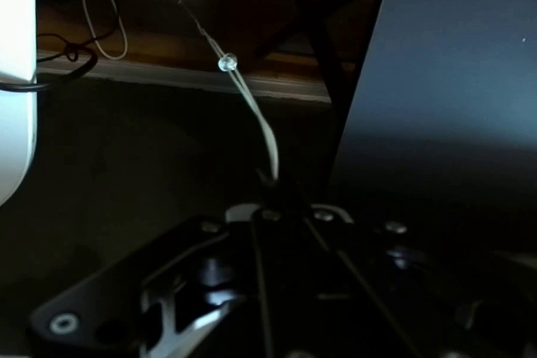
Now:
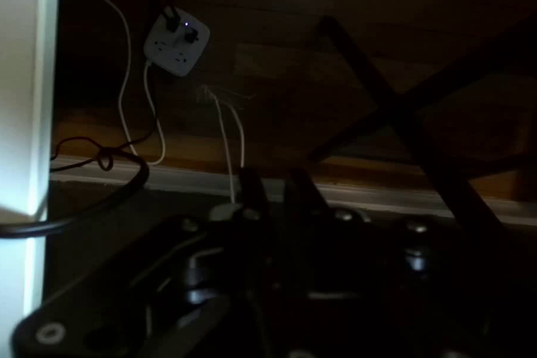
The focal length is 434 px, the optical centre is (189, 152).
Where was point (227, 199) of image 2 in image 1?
[179, 89]
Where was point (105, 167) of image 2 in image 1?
[72, 59]
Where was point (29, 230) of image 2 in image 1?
[26, 87]
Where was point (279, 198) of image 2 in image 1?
[224, 90]
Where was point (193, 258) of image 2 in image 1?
on the gripper
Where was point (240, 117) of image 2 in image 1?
[194, 16]
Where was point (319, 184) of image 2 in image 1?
[262, 77]
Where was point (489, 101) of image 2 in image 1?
hidden
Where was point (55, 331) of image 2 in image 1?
on the gripper
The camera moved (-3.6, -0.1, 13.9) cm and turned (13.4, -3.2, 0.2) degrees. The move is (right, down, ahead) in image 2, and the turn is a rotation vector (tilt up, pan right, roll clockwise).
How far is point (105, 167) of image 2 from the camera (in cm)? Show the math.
Match in image 1: (72, 59)
Lens distortion: small
Without the rotation = (72, 59) rotated by (-13.4, 3.2, -0.2) degrees = (100, 163)
Disparity in x = 100 − 105 = -5 px, too small to triangulate
Depth by eye ≈ 82.0 cm
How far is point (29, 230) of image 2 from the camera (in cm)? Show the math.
Match in image 1: (26, 87)
Lens distortion: small
Without the rotation = (26, 87) rotated by (-13.4, 3.2, -0.2) degrees = (54, 190)
Disparity in y = 190 − 230 = -40 px
Pixels from centre = 190 − 152 = 38 px
Depth = (focal length × move down − pixels from centre × move ahead) / disparity = (434 × (-0.1) − 38 × 13.9) / (-40) = (-43.4 − 528.2) / (-40) = -571.6 / (-40) = 14.3 cm
